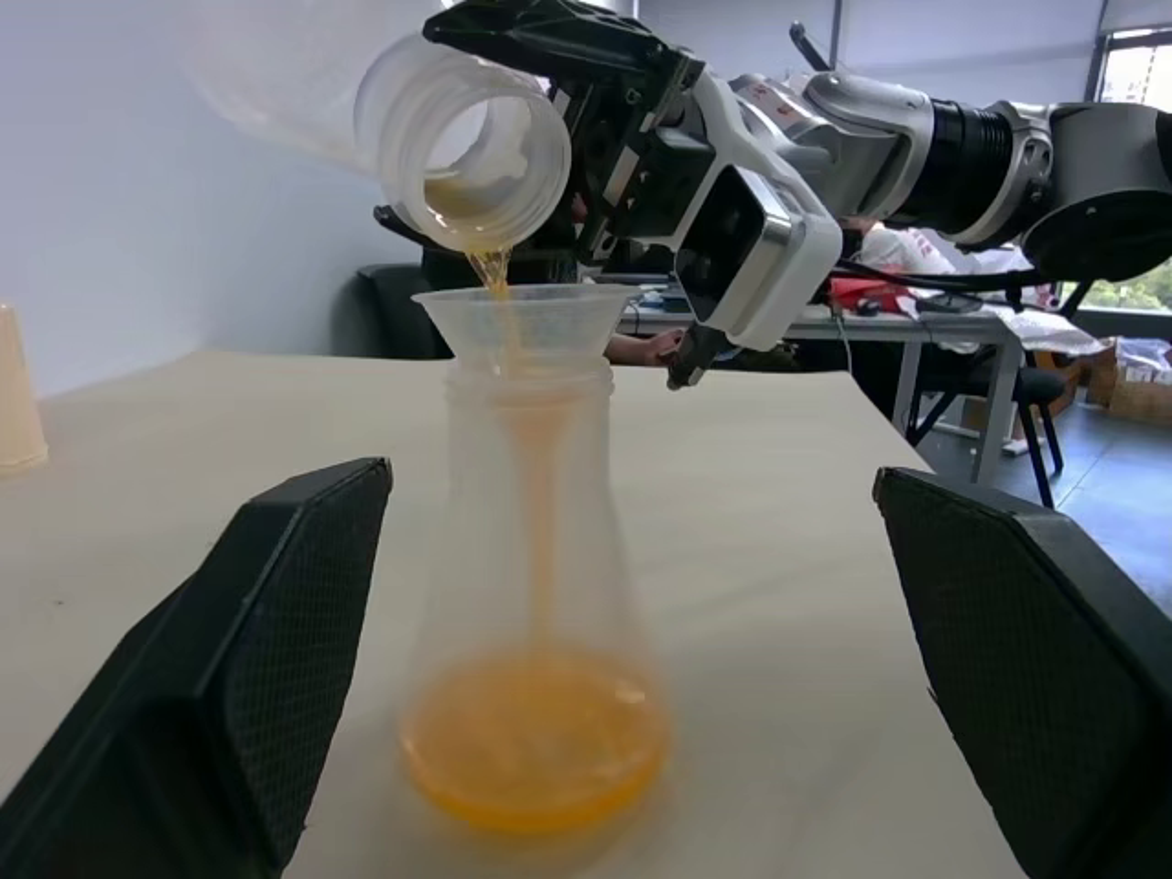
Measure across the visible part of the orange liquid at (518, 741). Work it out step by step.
Physical size ≈ 8.5 cm
Edge pixels: (403, 749), (666, 732)
Apparent size = √((666 - 403)² + (749 - 732)²) = 264 px
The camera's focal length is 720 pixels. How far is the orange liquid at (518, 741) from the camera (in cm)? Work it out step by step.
Distance from the camera = focal length × physical size / apparent size = 720 × 8.5 / 264 = 23.2 cm
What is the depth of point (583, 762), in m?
0.220
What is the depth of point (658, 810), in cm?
21.1
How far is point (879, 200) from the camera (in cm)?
30.8
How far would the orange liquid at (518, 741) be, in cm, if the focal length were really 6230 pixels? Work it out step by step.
Distance from the camera = focal length × physical size / apparent size = 6230 × 8.5 / 264 = 200.6 cm
